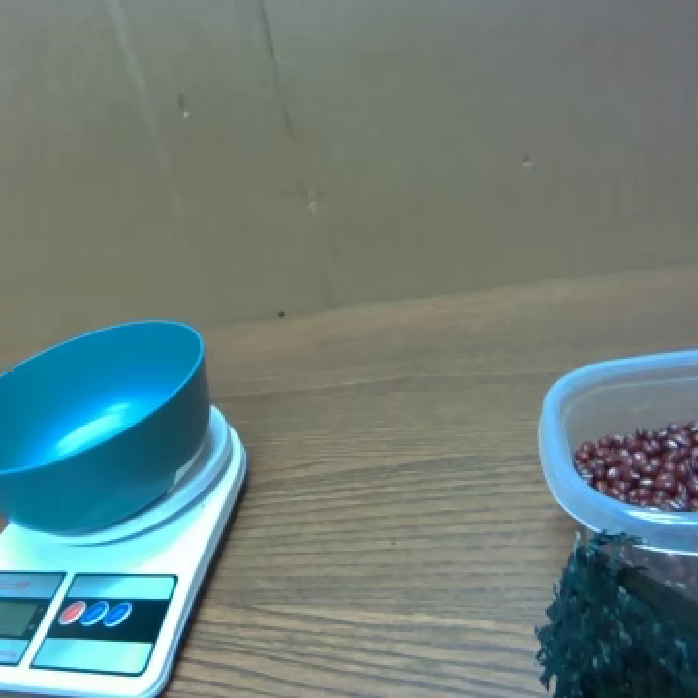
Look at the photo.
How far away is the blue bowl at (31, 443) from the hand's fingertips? The fingertips are 38.0 cm from the blue bowl.
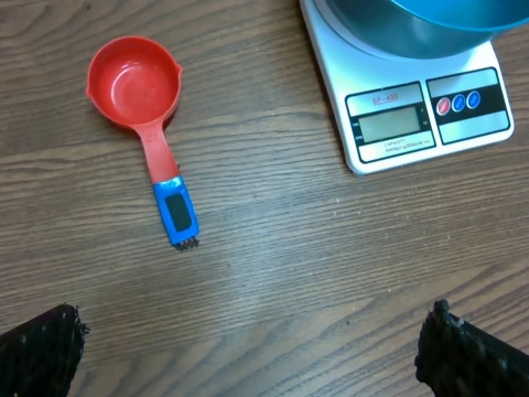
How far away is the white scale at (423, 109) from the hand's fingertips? The fingertips are 26.1 cm from the white scale.
